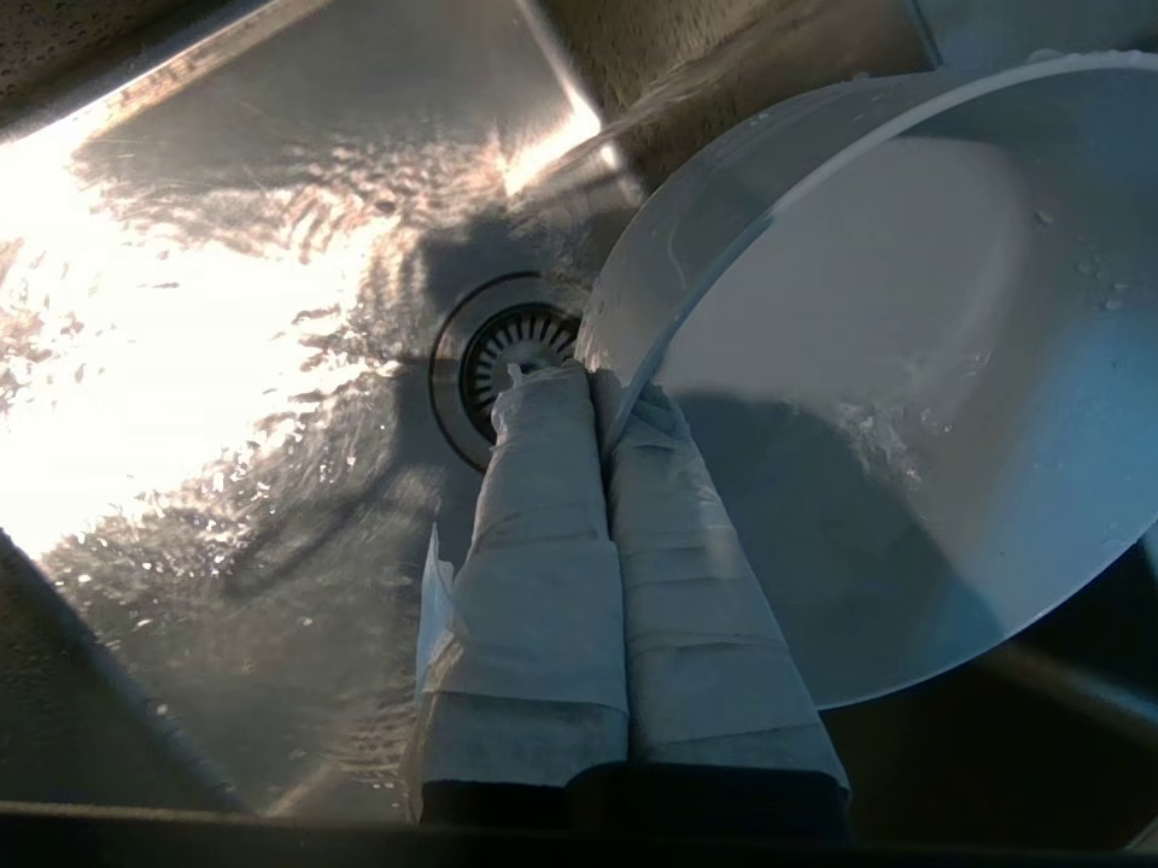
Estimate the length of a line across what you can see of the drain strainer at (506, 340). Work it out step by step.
Real size ≈ 10.0 cm
Edges: (440, 425), (549, 286)
Size in the image = √((549 − 440)² + (425 − 286)²) = 177 px
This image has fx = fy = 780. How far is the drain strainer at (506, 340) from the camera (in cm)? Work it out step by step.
Depth = focal length × real size / size in the image = 780 × 10.0 / 177 = 44.1 cm
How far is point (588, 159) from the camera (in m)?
0.434
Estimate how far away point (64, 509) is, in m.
0.390
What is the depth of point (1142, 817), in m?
0.318
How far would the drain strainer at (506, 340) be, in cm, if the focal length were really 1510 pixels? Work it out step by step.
Depth = focal length × real size / size in the image = 1510 × 10.0 / 177 = 85.3 cm
